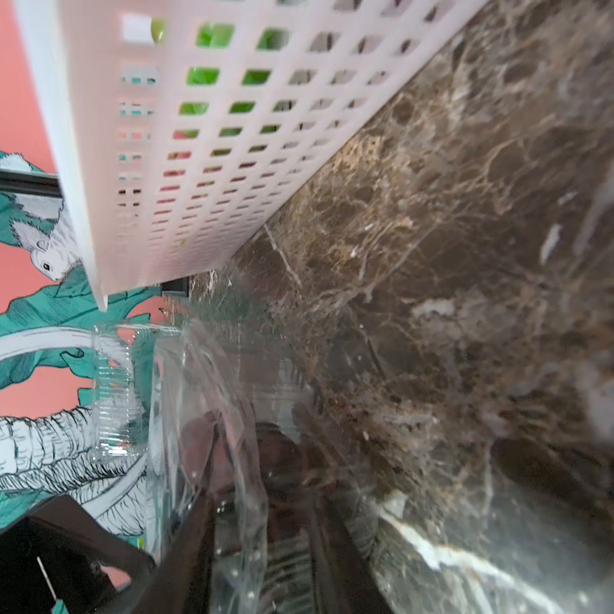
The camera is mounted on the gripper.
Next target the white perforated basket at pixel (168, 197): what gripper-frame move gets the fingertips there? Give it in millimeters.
36mm to the left, 66mm up and 76mm forward from the fingertips.

